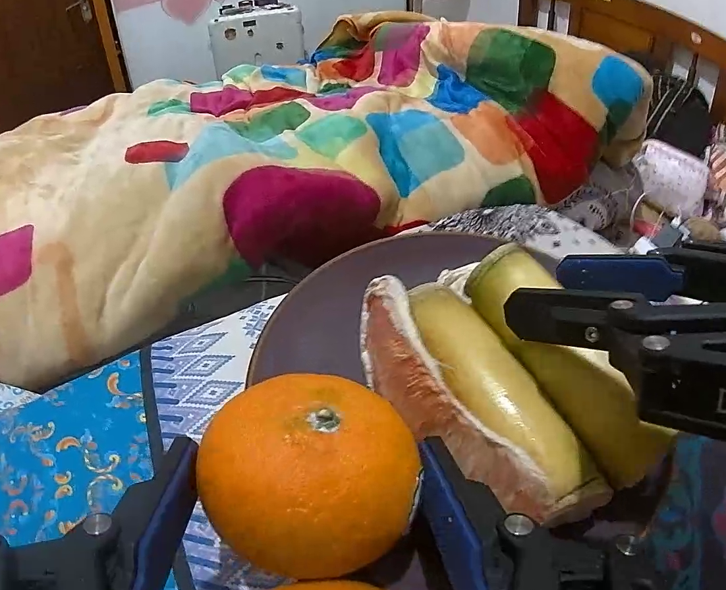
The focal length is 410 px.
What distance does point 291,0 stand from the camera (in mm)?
1511

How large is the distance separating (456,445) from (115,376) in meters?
0.174

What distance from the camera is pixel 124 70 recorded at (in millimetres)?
1383

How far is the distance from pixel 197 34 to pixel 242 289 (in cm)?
171.3

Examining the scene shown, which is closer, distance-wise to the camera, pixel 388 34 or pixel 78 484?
pixel 78 484

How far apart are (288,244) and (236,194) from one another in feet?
0.212

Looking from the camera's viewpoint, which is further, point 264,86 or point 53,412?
point 264,86

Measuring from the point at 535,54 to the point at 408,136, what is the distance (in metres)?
0.280

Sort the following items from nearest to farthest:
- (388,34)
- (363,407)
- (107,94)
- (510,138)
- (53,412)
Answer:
(363,407)
(53,412)
(510,138)
(388,34)
(107,94)

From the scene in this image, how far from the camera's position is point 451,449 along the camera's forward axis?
0.113m

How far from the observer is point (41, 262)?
0.311 metres

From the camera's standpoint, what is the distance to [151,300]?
32.2 cm

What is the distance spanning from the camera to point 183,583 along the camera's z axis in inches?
4.39

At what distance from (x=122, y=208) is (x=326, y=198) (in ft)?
0.693

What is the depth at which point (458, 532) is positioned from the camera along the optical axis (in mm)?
75

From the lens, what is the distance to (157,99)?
0.654m

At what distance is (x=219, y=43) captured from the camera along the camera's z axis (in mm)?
1268

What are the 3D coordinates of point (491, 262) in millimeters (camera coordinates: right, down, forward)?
(55, -14, 165)

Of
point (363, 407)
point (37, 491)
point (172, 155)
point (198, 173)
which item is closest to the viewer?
point (363, 407)

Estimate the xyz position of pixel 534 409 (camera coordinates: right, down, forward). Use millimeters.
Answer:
(60, 37, 127)

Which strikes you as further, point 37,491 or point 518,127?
point 518,127

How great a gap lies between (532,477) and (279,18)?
1646 millimetres

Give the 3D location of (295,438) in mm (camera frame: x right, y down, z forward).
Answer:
(-16, 34, 91)
